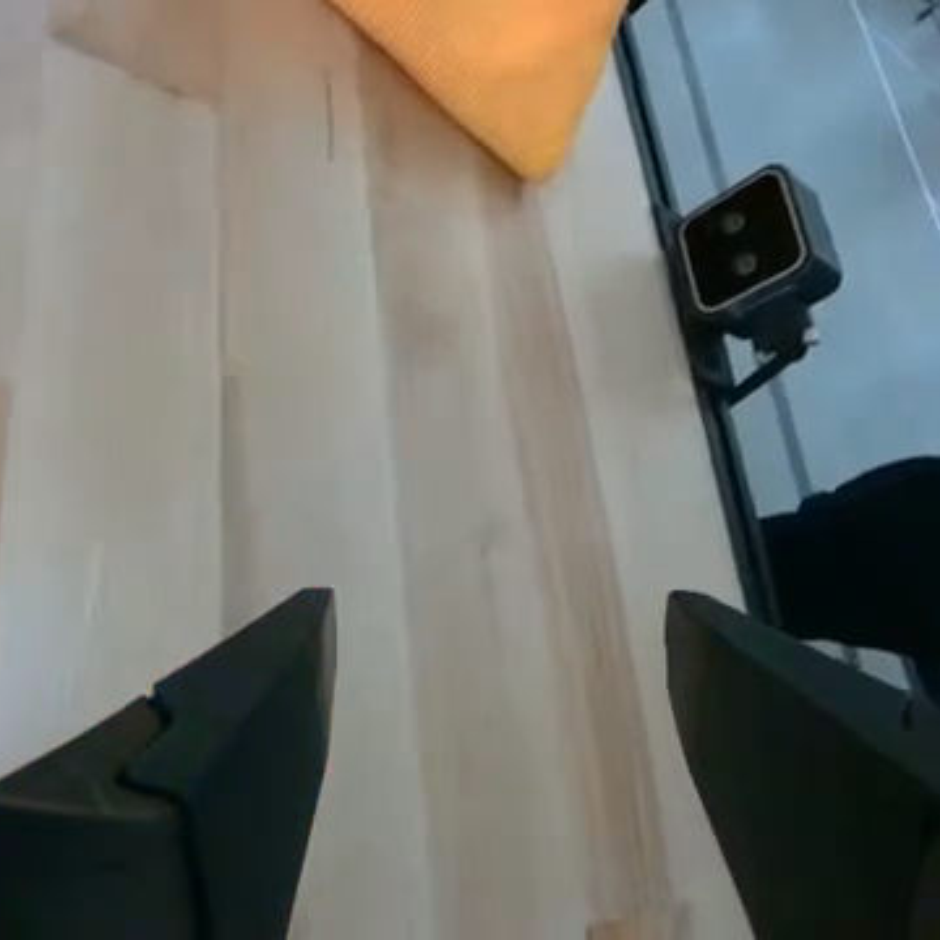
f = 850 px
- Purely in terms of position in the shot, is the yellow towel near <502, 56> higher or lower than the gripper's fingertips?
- In the shot, the yellow towel near <502, 56> appears higher than the gripper's fingertips.
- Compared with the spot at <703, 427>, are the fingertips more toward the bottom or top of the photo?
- The fingertips are nearer the bottom of the photo than the spot at <703, 427>.
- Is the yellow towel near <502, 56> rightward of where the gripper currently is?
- Yes
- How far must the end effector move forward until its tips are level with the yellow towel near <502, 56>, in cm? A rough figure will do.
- The axial distance from the jaws to the yellow towel near <502, 56> is 21 centimetres.
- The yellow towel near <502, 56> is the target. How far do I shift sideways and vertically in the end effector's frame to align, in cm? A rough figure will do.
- To center the yellow towel near <502, 56> on the tool axis, the gripper moves 1 centimetre right and 9 centimetres up.
